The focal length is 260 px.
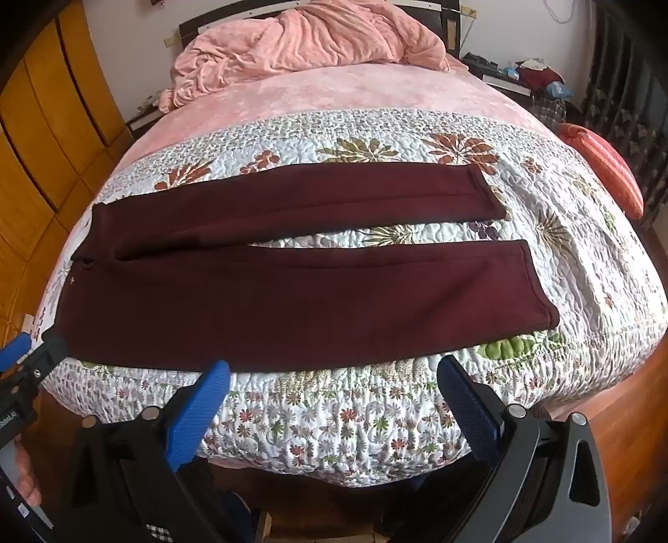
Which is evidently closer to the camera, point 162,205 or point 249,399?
point 249,399

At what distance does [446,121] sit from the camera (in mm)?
497

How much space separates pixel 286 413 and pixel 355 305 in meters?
0.13

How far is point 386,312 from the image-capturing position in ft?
0.87

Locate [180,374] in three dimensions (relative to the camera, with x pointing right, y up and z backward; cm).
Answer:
(-18.0, -10.6, -24.7)

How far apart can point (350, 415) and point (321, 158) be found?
0.41m

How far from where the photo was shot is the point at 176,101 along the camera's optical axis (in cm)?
87.7

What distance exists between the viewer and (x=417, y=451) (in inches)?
7.85

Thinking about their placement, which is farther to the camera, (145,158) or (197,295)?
(145,158)

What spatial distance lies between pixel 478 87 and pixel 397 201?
3.146 feet

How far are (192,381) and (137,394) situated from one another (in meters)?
0.10

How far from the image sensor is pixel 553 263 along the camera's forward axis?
0.911 feet

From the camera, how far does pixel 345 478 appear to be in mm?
212

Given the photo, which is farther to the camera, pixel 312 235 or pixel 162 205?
pixel 162 205

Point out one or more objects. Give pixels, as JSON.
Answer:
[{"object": "orange cushion", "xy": [606, 167]}]

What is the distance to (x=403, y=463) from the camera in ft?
0.66

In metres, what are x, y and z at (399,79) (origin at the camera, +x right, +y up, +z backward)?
(0.250, 0.777, -0.723)

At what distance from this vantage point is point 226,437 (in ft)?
0.69
